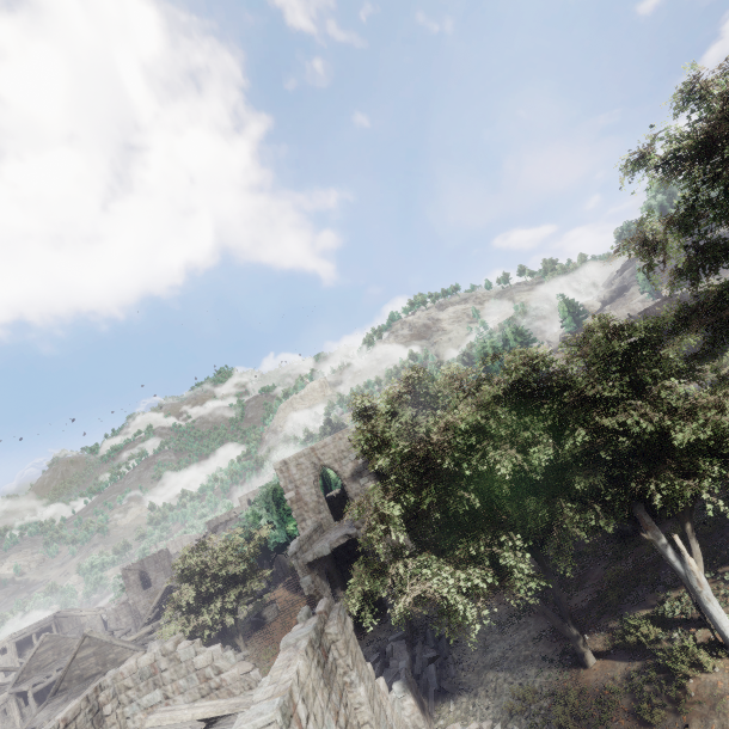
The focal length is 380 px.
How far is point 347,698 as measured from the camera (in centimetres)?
880

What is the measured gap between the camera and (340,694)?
336 inches

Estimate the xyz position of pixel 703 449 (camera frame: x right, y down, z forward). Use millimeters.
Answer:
(8124, 2092, 9203)

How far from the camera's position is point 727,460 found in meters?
9.24

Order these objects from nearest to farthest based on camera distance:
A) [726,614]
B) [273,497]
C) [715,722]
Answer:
[715,722] → [726,614] → [273,497]

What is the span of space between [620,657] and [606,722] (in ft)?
6.65

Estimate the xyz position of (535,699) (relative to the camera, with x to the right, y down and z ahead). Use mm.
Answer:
(5231, 10297, 11663)

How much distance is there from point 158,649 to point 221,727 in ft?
19.8

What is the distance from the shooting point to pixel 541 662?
13.1 m

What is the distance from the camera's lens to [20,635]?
178 feet

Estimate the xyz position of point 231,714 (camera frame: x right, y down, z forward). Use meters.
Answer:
(-3.57, 9.39, 10.17)

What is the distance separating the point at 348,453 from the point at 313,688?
17700 millimetres

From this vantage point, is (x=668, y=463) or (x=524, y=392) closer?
(x=668, y=463)

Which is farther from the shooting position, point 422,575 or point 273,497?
point 273,497

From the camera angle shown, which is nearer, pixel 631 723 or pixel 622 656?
pixel 631 723

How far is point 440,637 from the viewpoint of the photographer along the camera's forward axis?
57.5ft

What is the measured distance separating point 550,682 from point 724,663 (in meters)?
5.14

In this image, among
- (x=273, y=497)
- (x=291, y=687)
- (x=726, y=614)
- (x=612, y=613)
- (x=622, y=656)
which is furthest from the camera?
(x=273, y=497)

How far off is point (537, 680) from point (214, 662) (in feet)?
36.7

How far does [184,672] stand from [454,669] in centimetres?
1026

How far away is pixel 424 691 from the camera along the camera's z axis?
1456cm

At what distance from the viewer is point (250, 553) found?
84.2 feet

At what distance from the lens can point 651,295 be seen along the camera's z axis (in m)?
64.1
